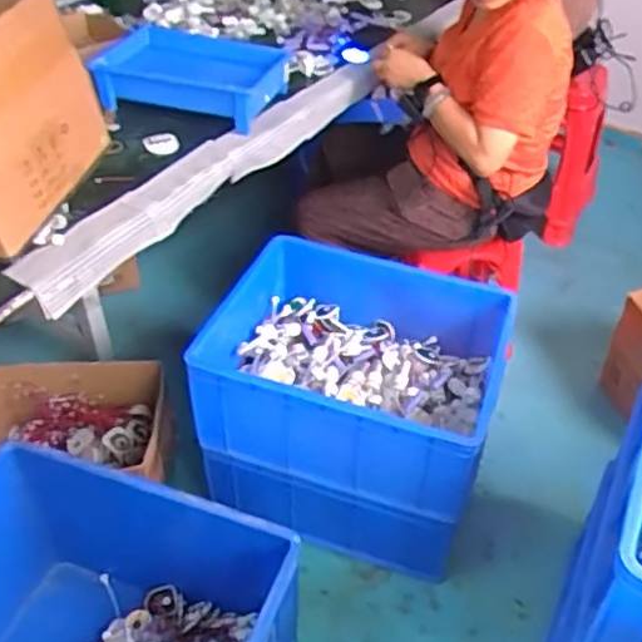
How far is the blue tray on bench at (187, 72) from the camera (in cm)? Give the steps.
Edges: (90, 60), (285, 92)
Physical size ≈ 37.1 cm
Size in the image = √((285 - 90)² + (92 - 60)²) = 198 px
Focal length ≈ 710 px
Depth = focal length × physical size / size in the image = 710 × 37.1 / 198 = 133.0 cm
